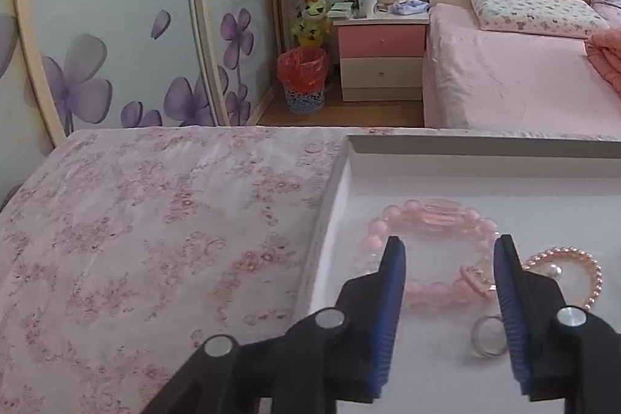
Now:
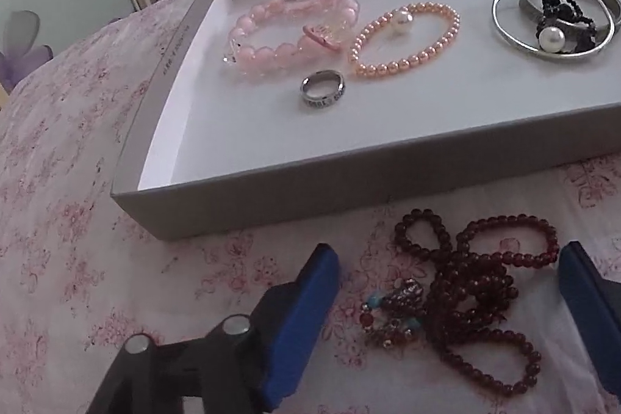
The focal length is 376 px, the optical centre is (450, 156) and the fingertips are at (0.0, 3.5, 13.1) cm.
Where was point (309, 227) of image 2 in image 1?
out of view
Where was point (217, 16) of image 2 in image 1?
[341, 201]
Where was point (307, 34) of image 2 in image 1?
[463, 277]
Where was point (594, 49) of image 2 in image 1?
out of view
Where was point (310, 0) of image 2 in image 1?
[451, 217]
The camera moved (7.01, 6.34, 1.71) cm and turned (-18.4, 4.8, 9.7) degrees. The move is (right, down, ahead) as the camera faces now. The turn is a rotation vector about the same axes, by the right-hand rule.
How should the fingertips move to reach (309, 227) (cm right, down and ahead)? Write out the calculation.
In image 1: out of view, so can't triangulate
Depth ~ 12.9 cm
Right of the camera ~ -5.1 cm
Down from the camera ~ 2.6 cm
Offset = (right, down, depth) - fingertips = (-5.1, 2.6, 12.9) - (0.0, 3.5, 13.1) = (-5.1, -0.9, -0.2) cm
Would the fingertips close on that exact spot? no
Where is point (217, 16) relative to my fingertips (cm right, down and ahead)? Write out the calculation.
In image 1: (341, 201)
Lens distortion: too large to triangulate
Depth ~ 20.7 cm
Right of the camera ~ -15.8 cm
Down from the camera ~ -9.5 cm
Offset = (right, down, depth) - fingertips = (-15.8, -9.5, 20.7) - (0.0, 3.5, 13.1) = (-15.8, -13.0, 7.6) cm
Would the fingertips close on that exact spot? no
